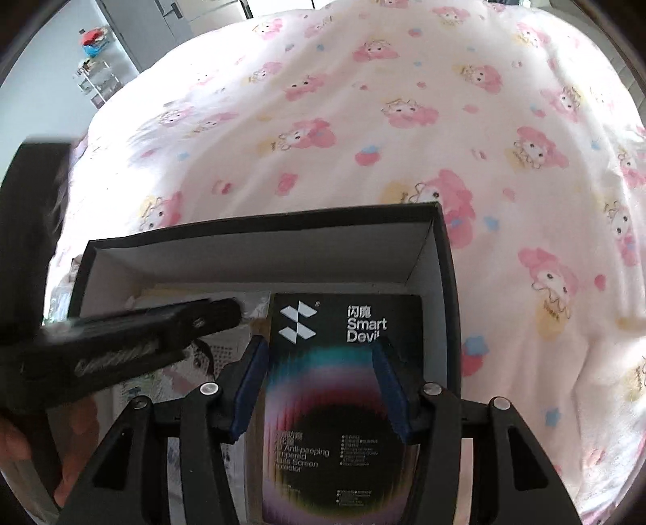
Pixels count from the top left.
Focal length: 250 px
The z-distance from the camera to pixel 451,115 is 10in.
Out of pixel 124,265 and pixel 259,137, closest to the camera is pixel 124,265.
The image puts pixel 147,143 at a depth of 13in.
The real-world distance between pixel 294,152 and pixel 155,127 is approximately 14in.
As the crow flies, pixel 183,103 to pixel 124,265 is 18in.
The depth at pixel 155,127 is 14in.
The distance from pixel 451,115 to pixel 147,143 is 20in.
